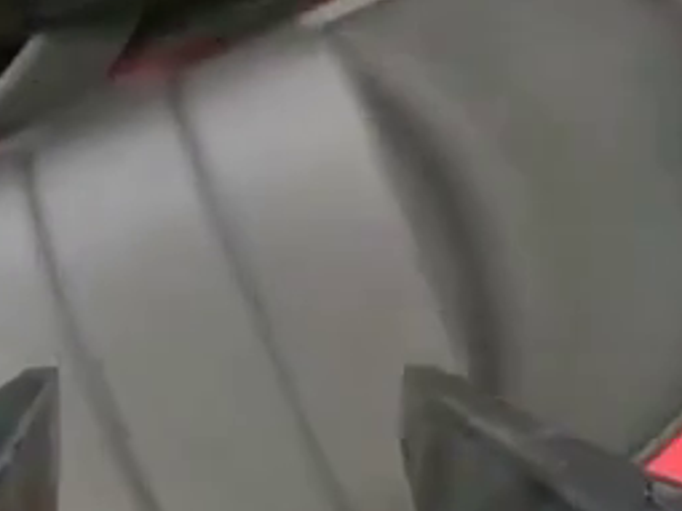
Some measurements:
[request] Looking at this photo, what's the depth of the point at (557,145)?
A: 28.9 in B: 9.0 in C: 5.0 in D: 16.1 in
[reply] B
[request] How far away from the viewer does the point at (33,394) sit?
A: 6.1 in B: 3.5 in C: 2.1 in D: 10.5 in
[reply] B
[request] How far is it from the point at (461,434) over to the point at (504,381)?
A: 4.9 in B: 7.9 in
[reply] A
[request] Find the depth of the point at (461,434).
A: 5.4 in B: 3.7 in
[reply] B
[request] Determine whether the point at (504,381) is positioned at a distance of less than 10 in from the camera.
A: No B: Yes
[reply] B
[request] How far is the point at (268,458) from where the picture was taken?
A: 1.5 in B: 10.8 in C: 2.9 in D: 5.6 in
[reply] D
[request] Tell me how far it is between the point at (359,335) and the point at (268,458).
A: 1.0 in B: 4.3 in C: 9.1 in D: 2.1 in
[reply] A
